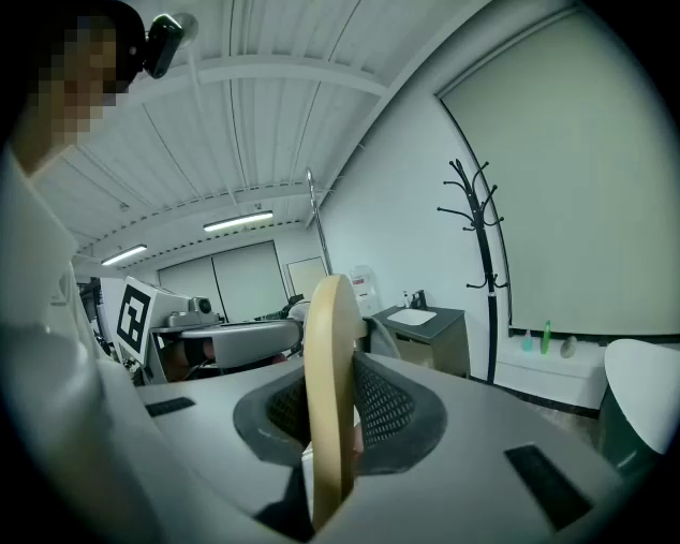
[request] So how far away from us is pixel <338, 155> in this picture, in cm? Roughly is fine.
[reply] 191
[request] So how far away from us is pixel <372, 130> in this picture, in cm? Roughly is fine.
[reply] 148
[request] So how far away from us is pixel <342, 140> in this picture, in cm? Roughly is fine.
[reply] 171
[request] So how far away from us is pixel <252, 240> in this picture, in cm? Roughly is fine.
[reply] 399
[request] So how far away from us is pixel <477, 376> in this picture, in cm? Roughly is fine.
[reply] 103
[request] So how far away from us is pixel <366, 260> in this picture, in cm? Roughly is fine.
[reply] 233
